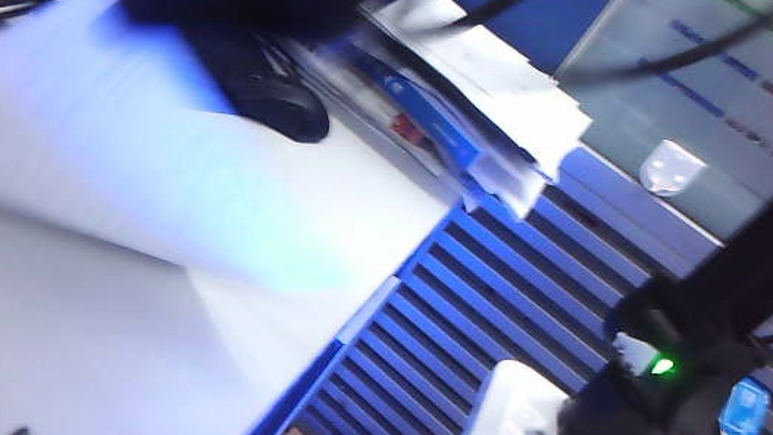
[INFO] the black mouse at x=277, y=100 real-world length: 4.3 inches
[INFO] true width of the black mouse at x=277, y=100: 2.1 inches
